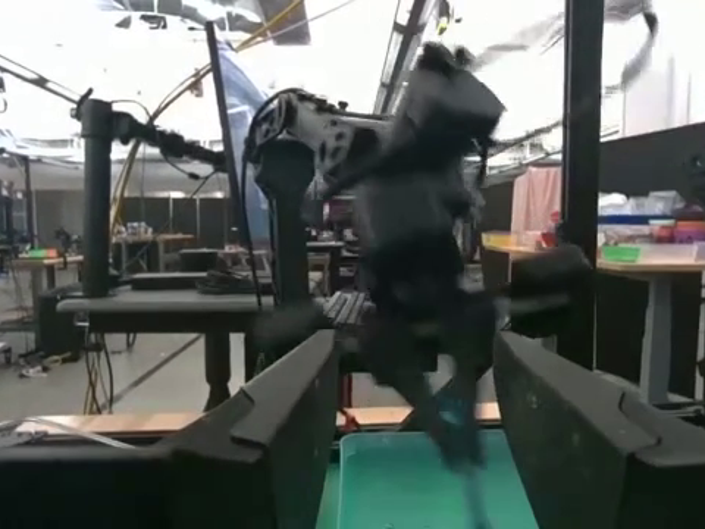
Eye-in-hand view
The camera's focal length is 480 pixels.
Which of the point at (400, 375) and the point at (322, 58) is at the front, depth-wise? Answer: The point at (400, 375).
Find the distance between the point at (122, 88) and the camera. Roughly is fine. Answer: 405 centimeters.
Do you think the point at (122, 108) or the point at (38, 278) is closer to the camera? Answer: The point at (122, 108).
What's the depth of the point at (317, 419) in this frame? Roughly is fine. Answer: 8 centimeters.
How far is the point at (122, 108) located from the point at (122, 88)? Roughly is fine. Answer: 359 centimeters.
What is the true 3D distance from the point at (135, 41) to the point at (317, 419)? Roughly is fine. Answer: 428 centimeters.
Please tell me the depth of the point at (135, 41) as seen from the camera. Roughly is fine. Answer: 365 centimeters.
